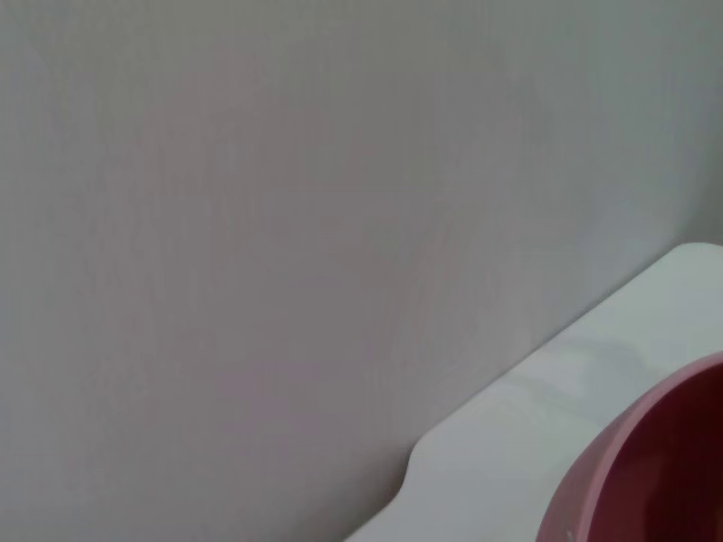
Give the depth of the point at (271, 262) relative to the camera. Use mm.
Its depth is about 331mm.

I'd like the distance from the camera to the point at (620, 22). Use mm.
The depth is 477mm.

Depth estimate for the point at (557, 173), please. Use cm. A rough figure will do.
Close to 49cm.

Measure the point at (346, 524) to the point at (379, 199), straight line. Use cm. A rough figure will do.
Estimated: 21cm.

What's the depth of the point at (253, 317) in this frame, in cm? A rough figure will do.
I'd say 33cm.

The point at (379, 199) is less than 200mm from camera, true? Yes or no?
No.

